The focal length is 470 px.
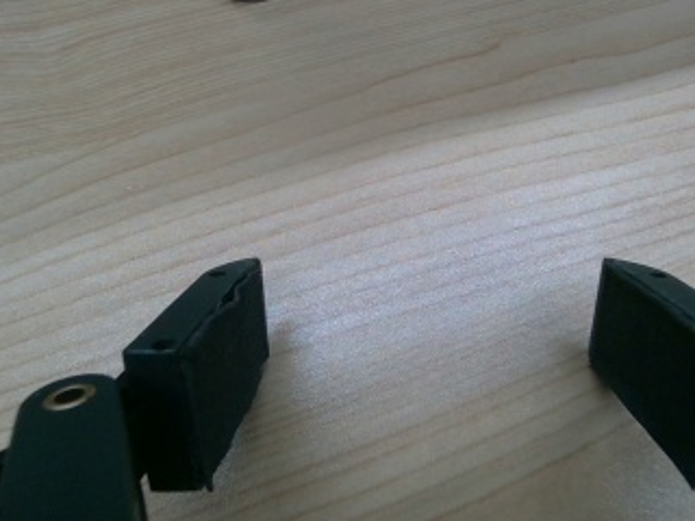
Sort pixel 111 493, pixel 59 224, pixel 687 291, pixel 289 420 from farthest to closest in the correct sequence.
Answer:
pixel 59 224
pixel 289 420
pixel 687 291
pixel 111 493

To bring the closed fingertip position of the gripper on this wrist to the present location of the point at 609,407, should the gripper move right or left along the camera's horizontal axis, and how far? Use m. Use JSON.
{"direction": "right", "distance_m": 0.037}

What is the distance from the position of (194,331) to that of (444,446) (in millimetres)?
57

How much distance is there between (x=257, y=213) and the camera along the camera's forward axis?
12.5 cm

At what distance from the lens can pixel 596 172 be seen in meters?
0.125

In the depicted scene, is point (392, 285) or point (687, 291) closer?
point (687, 291)

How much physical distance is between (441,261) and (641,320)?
49 millimetres

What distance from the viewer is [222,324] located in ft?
0.246

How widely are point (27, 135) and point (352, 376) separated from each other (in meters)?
0.121

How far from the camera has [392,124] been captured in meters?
0.138

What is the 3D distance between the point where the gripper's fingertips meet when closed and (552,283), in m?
0.031

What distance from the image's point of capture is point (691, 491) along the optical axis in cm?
8.7

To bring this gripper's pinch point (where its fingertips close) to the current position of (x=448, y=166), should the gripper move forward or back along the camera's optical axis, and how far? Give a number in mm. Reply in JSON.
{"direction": "forward", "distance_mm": 18}

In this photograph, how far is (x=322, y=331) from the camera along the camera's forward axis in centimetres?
10.9

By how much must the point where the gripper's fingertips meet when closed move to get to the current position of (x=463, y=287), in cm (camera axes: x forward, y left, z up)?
(0.0, -0.9, 0.0)

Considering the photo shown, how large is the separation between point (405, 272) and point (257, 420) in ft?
0.155

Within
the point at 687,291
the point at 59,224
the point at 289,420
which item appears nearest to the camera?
the point at 687,291

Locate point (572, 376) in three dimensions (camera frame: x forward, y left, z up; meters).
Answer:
(0.100, -0.049, -0.026)

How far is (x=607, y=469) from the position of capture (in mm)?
91

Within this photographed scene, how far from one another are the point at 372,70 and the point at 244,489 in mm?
123

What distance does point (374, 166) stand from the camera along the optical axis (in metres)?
0.131

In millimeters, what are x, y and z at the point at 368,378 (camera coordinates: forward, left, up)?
(103, -5, -26)

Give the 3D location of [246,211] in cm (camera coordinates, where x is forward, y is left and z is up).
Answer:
(12.6, 2.6, 1.3)

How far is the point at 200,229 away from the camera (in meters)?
0.124

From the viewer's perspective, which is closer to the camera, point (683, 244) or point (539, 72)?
point (683, 244)

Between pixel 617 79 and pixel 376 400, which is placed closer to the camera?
pixel 376 400

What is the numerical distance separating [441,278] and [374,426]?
38 millimetres
